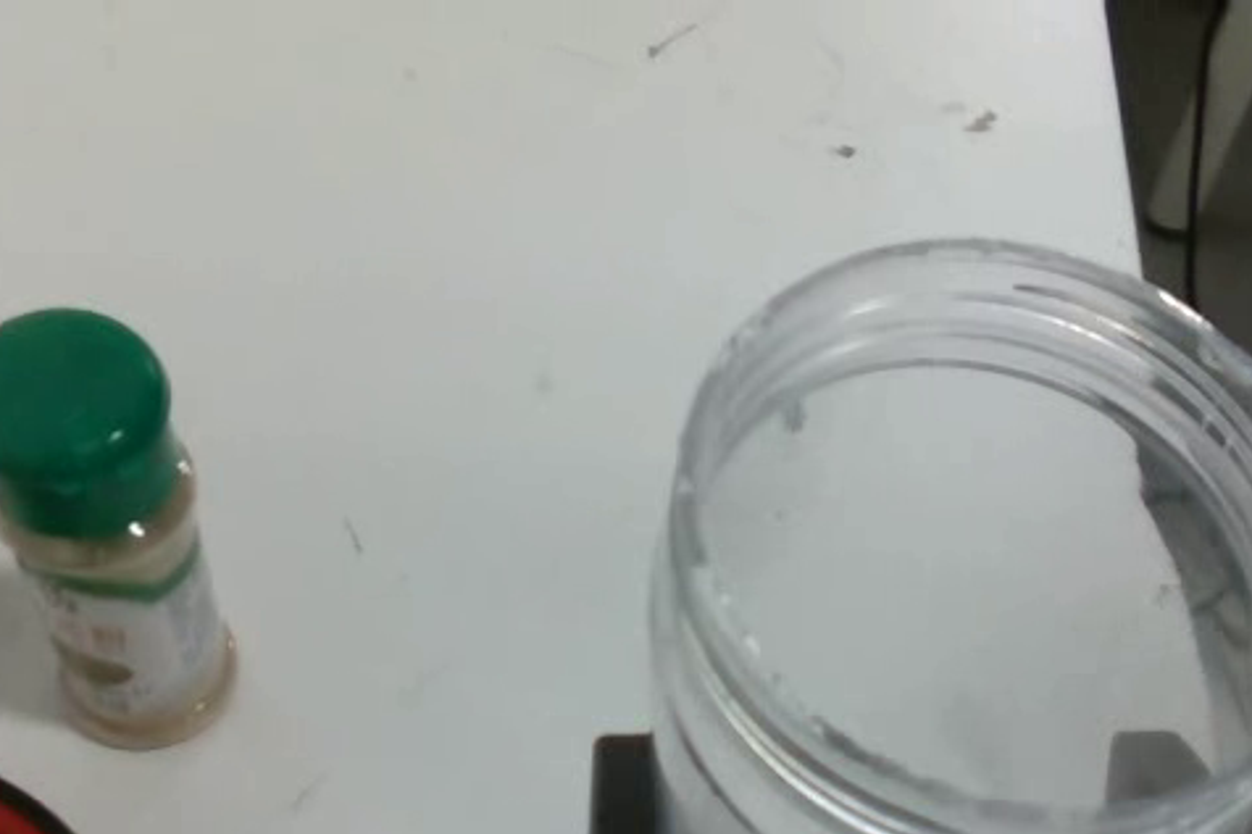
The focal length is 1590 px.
Ignore everything else; how wide is the jar at (64,395)? Tell me briefly. The true width of the jar at (64,395) is 3.4 cm.
Work out how far the jar at (64,395) is from the camera's viewpoint. Tell me briefly. The camera sees the jar at (64,395) at a depth of 28.0 cm.
